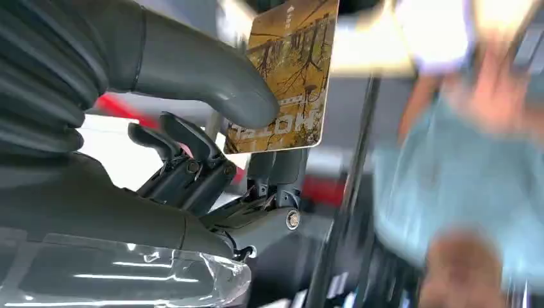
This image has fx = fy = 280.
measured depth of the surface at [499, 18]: 37.1 cm
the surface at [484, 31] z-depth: 39.8 cm
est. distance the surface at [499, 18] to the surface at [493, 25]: 1.3 cm
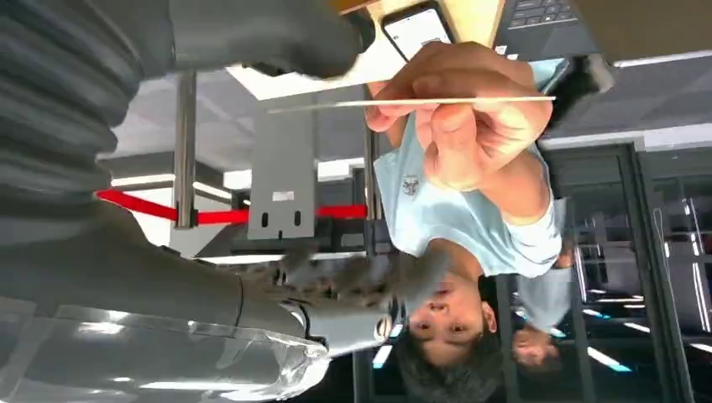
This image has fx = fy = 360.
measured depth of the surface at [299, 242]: 114.9 cm
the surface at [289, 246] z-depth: 114.7 cm
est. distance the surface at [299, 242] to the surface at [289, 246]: 3.4 cm
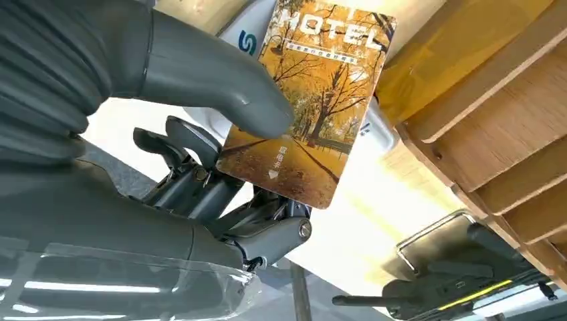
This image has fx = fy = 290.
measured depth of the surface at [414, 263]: 36.7 cm
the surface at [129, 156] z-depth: 22.3 cm
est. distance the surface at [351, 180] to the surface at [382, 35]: 16.0 cm
